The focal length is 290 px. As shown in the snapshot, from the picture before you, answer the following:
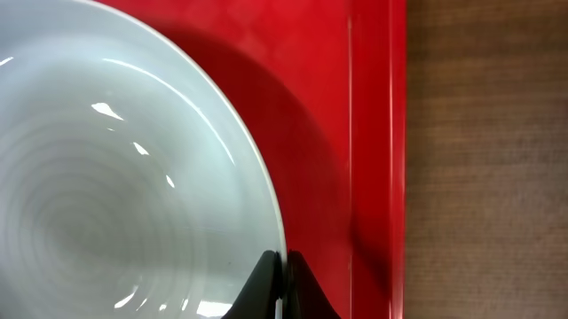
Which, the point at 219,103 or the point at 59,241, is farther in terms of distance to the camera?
the point at 59,241

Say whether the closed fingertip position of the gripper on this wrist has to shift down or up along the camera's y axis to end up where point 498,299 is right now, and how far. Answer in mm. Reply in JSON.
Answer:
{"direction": "down", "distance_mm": 18}

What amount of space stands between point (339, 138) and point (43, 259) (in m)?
0.135

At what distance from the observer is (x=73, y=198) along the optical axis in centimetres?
11.9

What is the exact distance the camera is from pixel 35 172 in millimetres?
119

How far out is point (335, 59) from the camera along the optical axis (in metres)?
0.107

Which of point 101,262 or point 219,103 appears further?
point 101,262

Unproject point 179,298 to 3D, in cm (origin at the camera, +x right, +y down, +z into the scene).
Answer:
(-4.2, 5.7, 11.7)

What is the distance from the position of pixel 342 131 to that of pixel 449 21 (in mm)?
55

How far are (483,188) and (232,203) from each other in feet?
0.307

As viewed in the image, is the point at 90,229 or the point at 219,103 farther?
the point at 90,229

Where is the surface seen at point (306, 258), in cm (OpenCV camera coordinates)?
(1.0, 4.0, 11.4)

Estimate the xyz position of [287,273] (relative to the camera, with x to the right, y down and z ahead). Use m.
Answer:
(0.002, 0.034, 0.085)

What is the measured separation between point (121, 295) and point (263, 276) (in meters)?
0.085

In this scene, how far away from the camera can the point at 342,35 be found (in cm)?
10.6

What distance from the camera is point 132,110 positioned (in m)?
0.111

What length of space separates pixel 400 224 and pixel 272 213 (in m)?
0.043

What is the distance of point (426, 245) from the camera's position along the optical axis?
11.0 cm

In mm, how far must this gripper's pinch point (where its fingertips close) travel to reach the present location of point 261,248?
12

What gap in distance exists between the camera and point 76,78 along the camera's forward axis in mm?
111

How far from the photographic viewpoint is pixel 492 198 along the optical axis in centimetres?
10.6

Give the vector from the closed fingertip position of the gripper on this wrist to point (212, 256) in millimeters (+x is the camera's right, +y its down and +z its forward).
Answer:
(-27, 4, 18)

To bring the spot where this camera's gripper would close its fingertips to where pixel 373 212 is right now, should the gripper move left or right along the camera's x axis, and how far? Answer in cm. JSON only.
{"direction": "right", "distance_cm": 3.2}

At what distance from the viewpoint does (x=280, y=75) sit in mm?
110

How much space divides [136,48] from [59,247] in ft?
0.299
